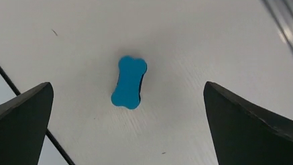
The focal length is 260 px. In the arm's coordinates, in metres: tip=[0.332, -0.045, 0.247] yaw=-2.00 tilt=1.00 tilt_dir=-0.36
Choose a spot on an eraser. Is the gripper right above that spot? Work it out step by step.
Eraser: pixel (129, 82)
Going straight down, the gripper lands at: (148, 88)
Offset right in the image: about -0.026 m
Offset up in the image: about 0.008 m
Image right, in the arm's axes = (cos(yaw), sin(yaw)) = (cos(-2.00), sin(-2.00)) = (-0.416, -0.909)
Image up, in the arm's axes = (-sin(yaw), cos(yaw)) = (0.909, -0.416)
Move = offset right * image right + offset up * image up = -0.026 * (-0.416, -0.909) + 0.008 * (0.909, -0.416) = (0.018, 0.020) m
Goal = tip + move = (0.332, -0.045) + (0.018, 0.020) = (0.350, -0.025) m
Distance to move = sqrt(0.018^2 + 0.020^2) = 0.027 m
Lined up (within 0.02 m)? 0.027 >= 0.02, so no
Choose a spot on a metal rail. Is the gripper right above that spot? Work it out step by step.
Metal rail: pixel (276, 8)
Going straight down, the gripper lands at: (148, 88)
Offset right in the image: about 0.187 m
Offset up in the image: about 0.113 m
Image right, in the arm's axes = (cos(yaw), sin(yaw)) = (cos(-2.00), sin(-2.00)) = (-0.416, -0.909)
Image up, in the arm's axes = (-sin(yaw), cos(yaw)) = (0.909, -0.416)
Move = offset right * image right + offset up * image up = 0.187 * (-0.416, -0.909) + 0.113 * (0.909, -0.416) = (0.025, -0.217) m
Goal = tip + move = (0.332, -0.045) + (0.025, -0.217) = (0.357, -0.262) m
Distance to move = sqrt(0.025^2 + (-0.217)^2) = 0.218 m
Lined up (within 0.02 m)? 0.218 >= 0.02, so no
